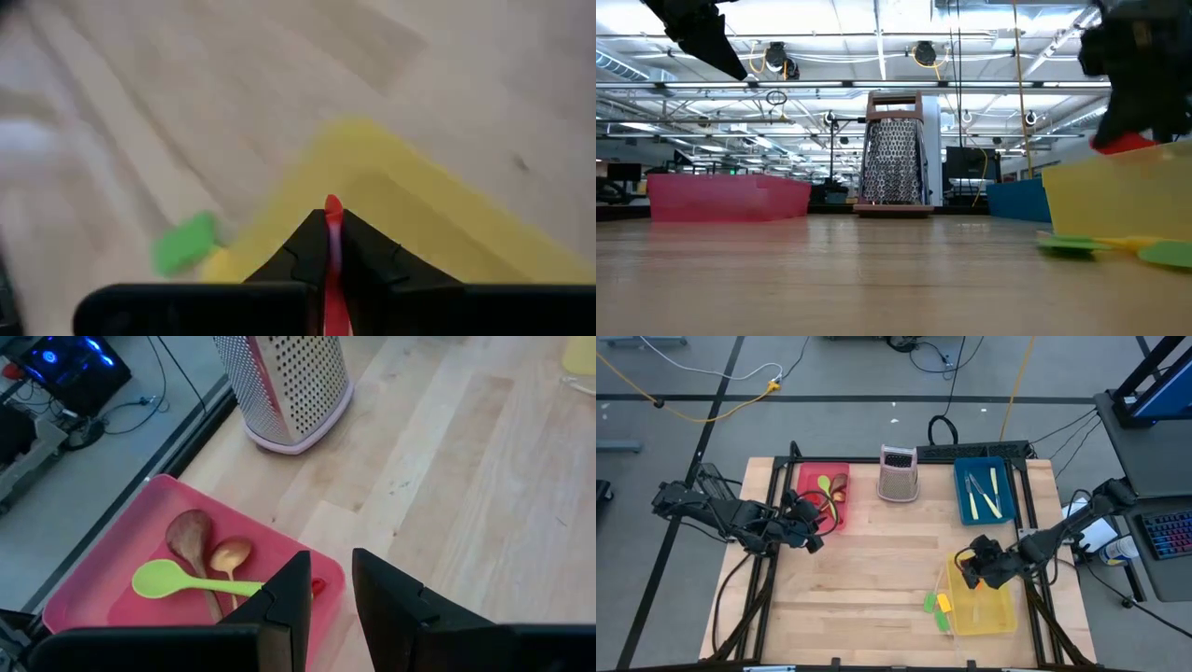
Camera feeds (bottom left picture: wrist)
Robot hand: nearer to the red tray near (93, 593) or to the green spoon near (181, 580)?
green spoon
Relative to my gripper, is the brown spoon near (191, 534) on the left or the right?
left
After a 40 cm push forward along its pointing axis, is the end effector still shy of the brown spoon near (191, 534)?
no
